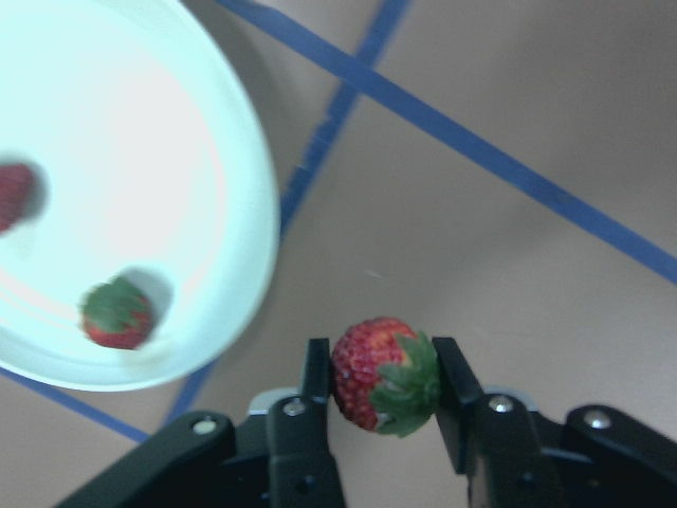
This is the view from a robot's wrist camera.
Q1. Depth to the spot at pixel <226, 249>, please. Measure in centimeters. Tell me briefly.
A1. The spot at pixel <226, 249> sits 21.8 centimeters from the camera.

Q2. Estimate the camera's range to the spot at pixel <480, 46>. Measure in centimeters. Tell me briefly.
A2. The spot at pixel <480, 46> sits 19.0 centimeters from the camera.

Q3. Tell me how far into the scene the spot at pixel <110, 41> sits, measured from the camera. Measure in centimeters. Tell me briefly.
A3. Along the camera's viewing axis, the spot at pixel <110, 41> is 19.1 centimeters out.

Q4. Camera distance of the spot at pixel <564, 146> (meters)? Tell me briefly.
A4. The range from the camera to the spot at pixel <564, 146> is 0.202 meters.

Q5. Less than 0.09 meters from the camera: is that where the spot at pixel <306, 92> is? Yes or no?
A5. No.

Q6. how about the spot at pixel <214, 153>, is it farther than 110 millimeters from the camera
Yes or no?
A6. Yes.

